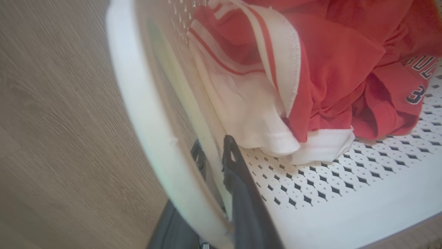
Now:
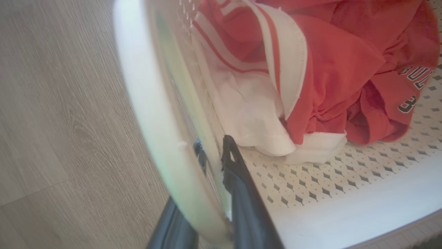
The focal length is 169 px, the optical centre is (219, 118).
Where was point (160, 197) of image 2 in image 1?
[132, 159]
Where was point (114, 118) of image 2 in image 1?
[56, 72]
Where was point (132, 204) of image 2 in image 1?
[101, 169]
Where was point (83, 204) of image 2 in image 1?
[46, 173]
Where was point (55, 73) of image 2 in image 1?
out of view
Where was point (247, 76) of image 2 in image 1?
moved
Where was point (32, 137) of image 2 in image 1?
out of view
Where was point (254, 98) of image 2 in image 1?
moved
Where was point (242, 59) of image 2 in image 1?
moved
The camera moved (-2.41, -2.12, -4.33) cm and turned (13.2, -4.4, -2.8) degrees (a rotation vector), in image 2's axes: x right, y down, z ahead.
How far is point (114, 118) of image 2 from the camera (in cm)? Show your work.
In image 1: (56, 72)
Lens distortion: too large to triangulate
Estimated depth ~ 31.1 cm
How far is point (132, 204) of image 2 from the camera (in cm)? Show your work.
In image 1: (101, 169)
Lens distortion: small
Without the rotation = (101, 169) rotated by (-13.2, 4.4, 2.8) degrees = (106, 205)
Parallax in x = 106 - 132 = -26 px
Pixels from centre = 106 - 219 = -113 px
Depth = (focal length * move right - pixels from centre * move ahead) / parallax = (169 * (-2.41) - (-113) * (-4.33)) / (-26) = (-407.29 - 489.29) / (-26) = -896.58 / (-26) = 34.5 cm
